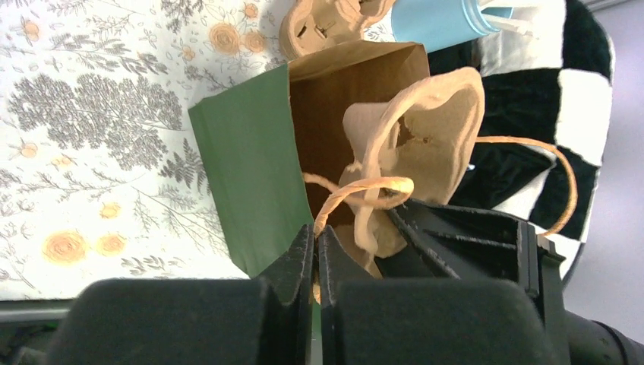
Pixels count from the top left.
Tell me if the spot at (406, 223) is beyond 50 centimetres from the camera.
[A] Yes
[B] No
B
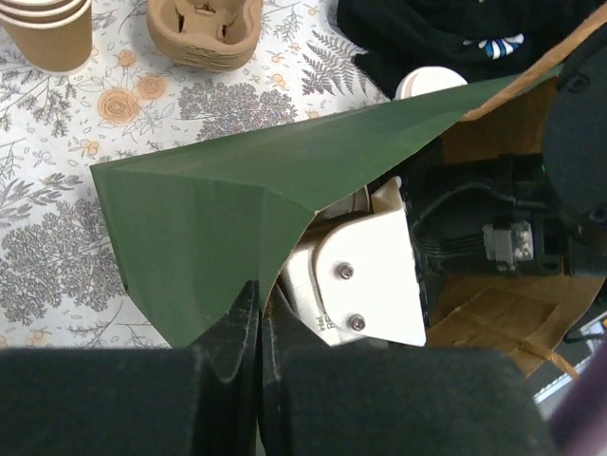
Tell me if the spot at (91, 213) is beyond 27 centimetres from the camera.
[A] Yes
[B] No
A
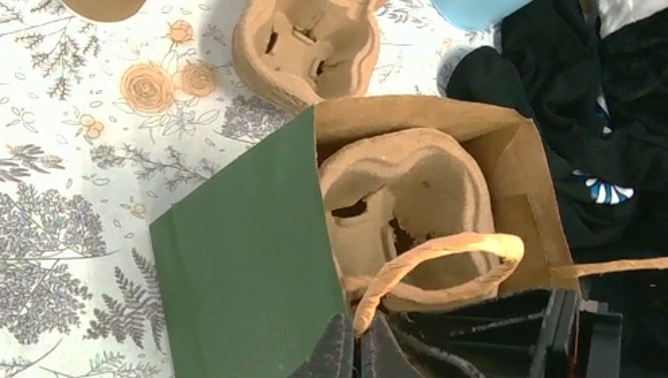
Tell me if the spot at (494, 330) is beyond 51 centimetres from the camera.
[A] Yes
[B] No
B
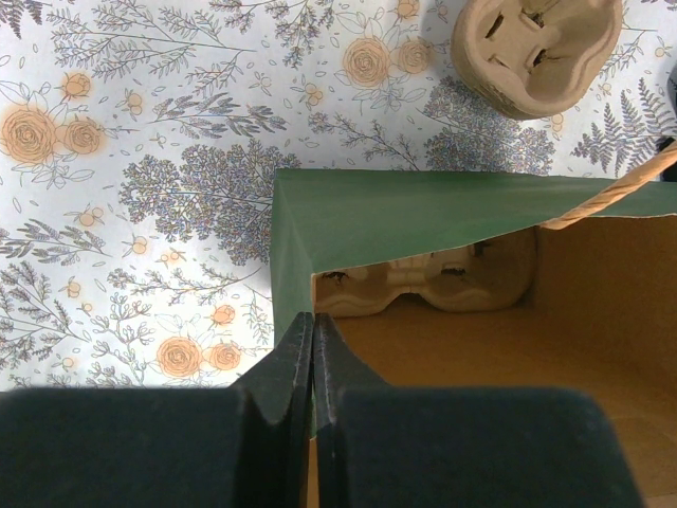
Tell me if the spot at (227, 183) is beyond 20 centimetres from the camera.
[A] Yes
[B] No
A
